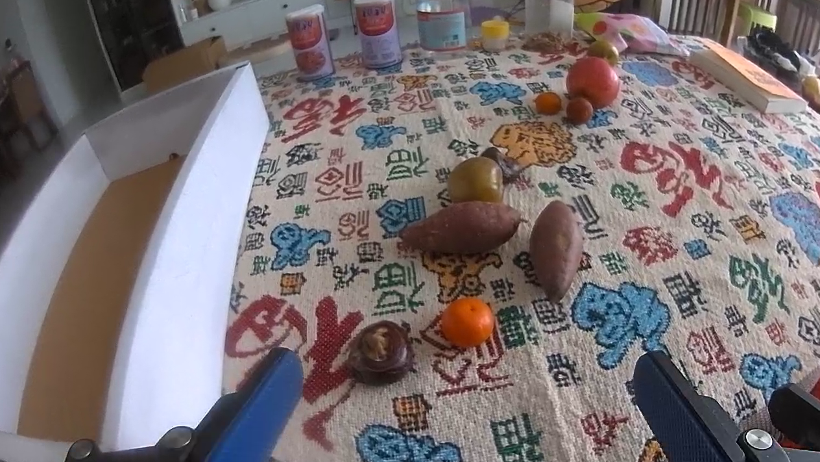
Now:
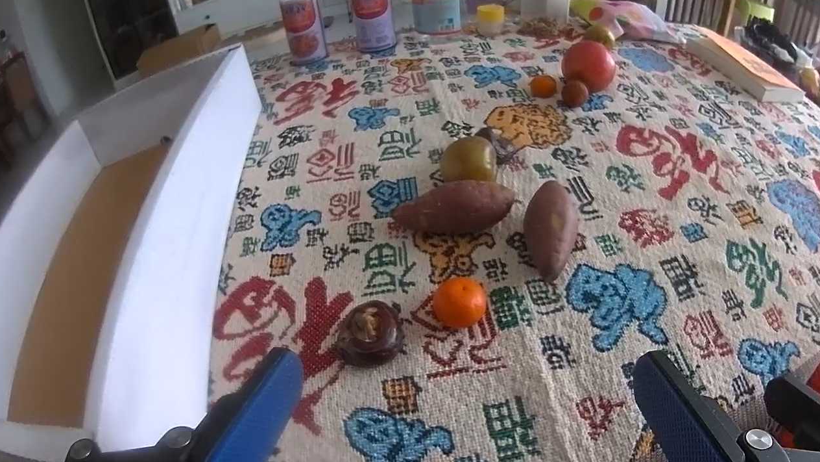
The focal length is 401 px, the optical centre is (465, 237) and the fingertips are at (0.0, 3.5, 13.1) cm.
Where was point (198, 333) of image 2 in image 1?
[211, 351]
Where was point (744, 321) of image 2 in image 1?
[746, 336]
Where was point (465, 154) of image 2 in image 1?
[472, 175]
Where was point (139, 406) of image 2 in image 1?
[155, 423]
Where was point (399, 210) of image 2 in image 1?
[408, 230]
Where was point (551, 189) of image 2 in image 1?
[557, 209]
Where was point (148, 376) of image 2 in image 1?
[164, 395]
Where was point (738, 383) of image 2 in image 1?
[740, 397]
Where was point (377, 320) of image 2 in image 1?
[388, 340]
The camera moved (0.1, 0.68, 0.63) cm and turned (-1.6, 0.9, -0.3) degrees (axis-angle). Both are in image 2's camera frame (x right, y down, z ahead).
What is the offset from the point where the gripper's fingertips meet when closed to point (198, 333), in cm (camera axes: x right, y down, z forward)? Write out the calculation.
Same point in image 1: (211, 351)
Lens distortion: too large to triangulate
Depth ≈ 23.0 cm
Right of the camera ≈ -18.7 cm
Down from the camera ≈ 6.7 cm
From the fingertips = (right, down, depth) − fingertips = (-18.7, 6.7, 23.0) − (0.0, 3.5, 13.1) = (-18.7, 3.2, 9.9) cm
If I closed now, would that point be between the fingertips? no
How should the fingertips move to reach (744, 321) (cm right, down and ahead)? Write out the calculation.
Same point in image 1: (746, 336)
Lens distortion: too large to triangulate
Depth ≈ 24.1 cm
Right of the camera ≈ 20.8 cm
Down from the camera ≈ 6.2 cm
From the fingertips = (right, down, depth) − fingertips = (20.8, 6.2, 24.1) − (0.0, 3.5, 13.1) = (20.8, 2.7, 11.0) cm
If I closed now, would that point be between the fingertips? no
